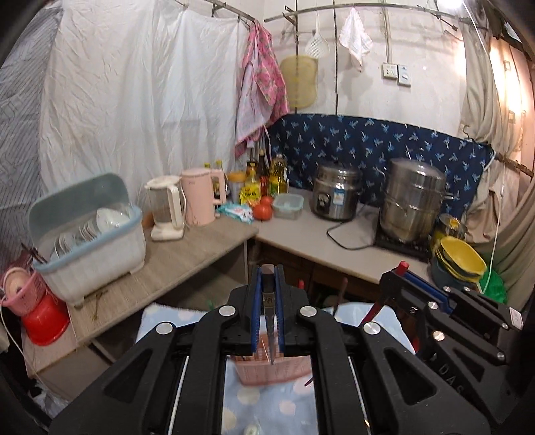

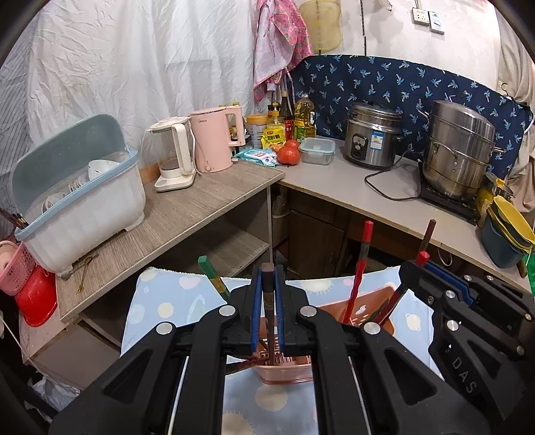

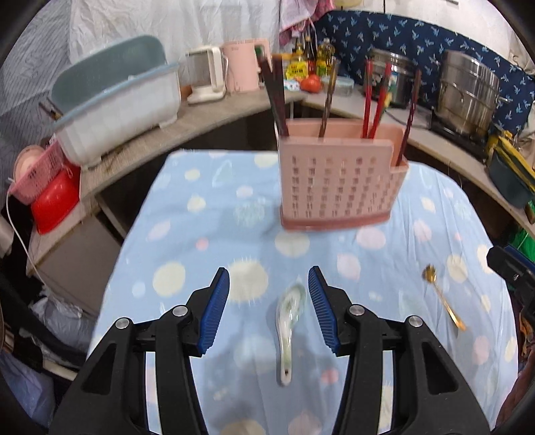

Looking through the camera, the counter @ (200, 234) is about 0.305 m away.
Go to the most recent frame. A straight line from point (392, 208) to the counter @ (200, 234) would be 0.331 m long.
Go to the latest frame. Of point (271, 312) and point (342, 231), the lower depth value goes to point (271, 312).
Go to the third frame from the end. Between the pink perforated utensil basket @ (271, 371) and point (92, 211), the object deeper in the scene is point (92, 211).
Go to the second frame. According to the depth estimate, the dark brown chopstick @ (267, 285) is 0.111 m from the camera.
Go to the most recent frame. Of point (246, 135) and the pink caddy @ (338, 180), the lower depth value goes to the pink caddy @ (338, 180).
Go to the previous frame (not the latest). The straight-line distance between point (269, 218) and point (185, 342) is 0.767 m.
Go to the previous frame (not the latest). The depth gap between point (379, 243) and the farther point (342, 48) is 0.155 m.
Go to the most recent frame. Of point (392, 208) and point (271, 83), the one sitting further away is point (392, 208).
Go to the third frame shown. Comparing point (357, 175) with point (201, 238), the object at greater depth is point (201, 238).
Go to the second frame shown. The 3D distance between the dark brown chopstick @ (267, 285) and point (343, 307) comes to 0.158 m.
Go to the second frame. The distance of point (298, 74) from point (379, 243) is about 1.041 m.
